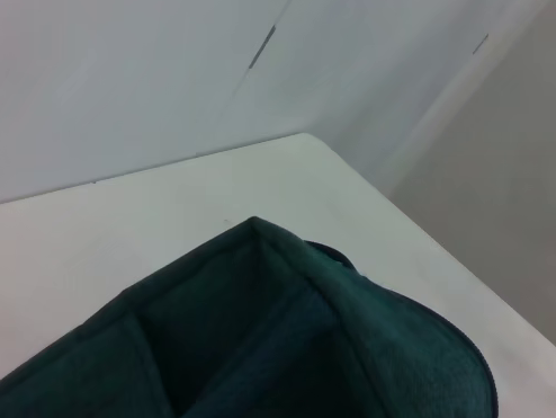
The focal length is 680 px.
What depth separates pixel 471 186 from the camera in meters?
1.54

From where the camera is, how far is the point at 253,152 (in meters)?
0.72

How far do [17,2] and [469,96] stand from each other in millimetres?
1257

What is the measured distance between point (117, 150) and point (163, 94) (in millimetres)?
57

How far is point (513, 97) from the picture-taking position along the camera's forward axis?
1.45 meters

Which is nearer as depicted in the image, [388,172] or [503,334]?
[503,334]

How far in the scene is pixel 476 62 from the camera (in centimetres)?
125.8

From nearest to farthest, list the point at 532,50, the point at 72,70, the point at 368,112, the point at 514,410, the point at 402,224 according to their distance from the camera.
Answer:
the point at 72,70 < the point at 514,410 < the point at 402,224 < the point at 368,112 < the point at 532,50

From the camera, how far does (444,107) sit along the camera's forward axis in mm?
1340

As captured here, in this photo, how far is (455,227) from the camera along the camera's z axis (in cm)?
158.3

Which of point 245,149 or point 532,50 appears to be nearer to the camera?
point 245,149

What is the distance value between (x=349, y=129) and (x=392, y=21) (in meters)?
0.23

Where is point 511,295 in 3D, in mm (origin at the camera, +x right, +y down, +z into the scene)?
(526, 195, 1579)

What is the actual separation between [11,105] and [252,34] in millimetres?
213

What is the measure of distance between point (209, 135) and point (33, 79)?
0.25 m

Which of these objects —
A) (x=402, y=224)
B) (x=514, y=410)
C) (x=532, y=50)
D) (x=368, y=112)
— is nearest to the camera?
(x=514, y=410)

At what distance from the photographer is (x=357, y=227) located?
0.73 metres

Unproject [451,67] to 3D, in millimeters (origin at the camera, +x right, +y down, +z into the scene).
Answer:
(285, -233, 1130)

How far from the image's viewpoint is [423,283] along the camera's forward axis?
72.2 centimetres

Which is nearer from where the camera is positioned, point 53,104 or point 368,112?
point 53,104

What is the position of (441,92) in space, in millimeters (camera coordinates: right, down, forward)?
(290, -206, 1223)

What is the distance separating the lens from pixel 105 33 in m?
0.40

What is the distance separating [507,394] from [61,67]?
1.608 ft
